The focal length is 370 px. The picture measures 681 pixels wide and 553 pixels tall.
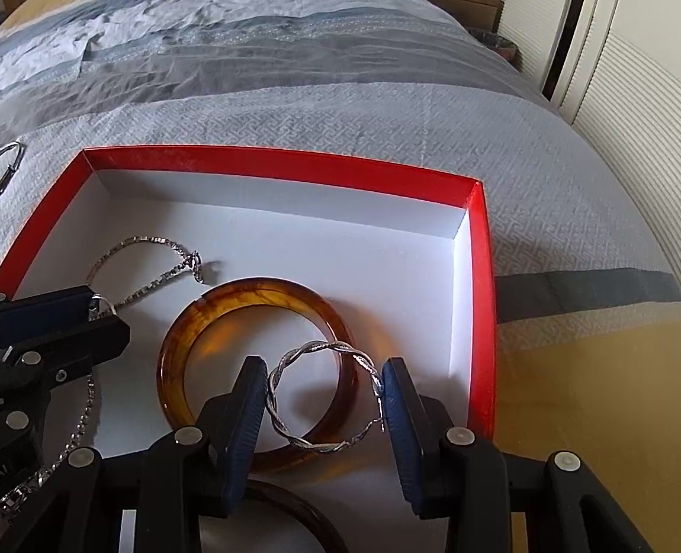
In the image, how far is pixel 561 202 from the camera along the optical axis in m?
0.192

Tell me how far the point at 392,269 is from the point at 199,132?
0.151 meters

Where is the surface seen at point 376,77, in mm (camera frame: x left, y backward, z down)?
(-30, -261, -158)

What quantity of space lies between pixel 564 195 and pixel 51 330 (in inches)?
11.14

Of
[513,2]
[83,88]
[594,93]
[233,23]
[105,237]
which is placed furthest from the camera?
[513,2]

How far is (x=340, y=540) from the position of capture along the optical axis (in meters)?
0.097

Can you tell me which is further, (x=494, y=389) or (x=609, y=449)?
(x=609, y=449)

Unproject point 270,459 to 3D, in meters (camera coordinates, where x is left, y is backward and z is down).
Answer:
(0.023, -0.109, 0.061)

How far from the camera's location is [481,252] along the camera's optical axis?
0.398ft

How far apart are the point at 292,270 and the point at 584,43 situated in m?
1.203

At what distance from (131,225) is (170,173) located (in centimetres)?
3.6

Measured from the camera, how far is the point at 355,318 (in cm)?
14.3

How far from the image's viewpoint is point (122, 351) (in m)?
0.126

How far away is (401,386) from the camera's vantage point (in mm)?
101

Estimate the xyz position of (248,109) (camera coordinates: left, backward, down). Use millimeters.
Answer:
(61, -222, -113)

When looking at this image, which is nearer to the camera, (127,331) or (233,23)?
(127,331)

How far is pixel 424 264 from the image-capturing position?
15.6 centimetres

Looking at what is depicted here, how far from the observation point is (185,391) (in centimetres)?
12.4

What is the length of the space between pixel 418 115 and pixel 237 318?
17.9cm

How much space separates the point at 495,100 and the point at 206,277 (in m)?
0.255

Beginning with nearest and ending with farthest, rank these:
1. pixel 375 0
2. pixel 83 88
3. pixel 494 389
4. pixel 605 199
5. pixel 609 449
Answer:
pixel 494 389 → pixel 609 449 → pixel 605 199 → pixel 83 88 → pixel 375 0

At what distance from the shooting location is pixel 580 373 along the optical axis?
0.131 m
